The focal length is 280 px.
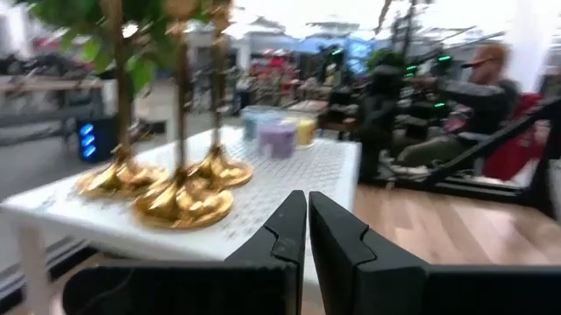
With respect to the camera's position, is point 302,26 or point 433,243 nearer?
point 433,243

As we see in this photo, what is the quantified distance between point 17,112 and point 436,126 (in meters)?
3.825

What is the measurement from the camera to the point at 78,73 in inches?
128.38

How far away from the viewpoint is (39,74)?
298.8 cm

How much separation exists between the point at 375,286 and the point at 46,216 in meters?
0.221

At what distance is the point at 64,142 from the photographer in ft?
11.561

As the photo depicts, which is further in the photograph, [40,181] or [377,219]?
[40,181]

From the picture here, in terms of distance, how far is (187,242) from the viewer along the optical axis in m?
0.163

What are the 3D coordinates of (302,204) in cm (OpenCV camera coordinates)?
(0.6, 1.4, 9.1)

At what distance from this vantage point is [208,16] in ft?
0.755

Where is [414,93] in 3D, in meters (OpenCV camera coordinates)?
(0.240, -0.123, 0.515)

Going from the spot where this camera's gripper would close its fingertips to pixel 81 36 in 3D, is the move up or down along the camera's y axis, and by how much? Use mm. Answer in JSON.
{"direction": "up", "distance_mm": 155}

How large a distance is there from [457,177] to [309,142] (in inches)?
20.58

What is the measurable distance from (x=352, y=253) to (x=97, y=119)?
3625 mm

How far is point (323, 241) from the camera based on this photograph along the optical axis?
3.26 inches

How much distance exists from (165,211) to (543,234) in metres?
0.651

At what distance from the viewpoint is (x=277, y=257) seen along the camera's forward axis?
6.0 centimetres

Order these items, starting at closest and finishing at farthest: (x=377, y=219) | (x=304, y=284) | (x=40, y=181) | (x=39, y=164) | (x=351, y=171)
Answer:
(x=304, y=284), (x=351, y=171), (x=377, y=219), (x=40, y=181), (x=39, y=164)

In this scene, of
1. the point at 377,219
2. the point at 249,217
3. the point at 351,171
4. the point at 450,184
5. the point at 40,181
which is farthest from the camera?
the point at 40,181

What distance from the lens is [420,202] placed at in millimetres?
617

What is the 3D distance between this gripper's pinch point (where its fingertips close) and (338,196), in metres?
0.131

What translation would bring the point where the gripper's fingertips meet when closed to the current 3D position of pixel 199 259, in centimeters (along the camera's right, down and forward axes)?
(-5.7, 3.6, 4.9)

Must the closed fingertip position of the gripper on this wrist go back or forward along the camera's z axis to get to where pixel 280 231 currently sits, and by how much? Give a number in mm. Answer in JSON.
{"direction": "back", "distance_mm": 37}

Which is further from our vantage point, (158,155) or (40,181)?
(40,181)

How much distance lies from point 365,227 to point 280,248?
0.025m

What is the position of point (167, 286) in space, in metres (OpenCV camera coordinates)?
(-0.014, 0.016, 0.035)

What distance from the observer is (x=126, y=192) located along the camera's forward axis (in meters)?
0.212
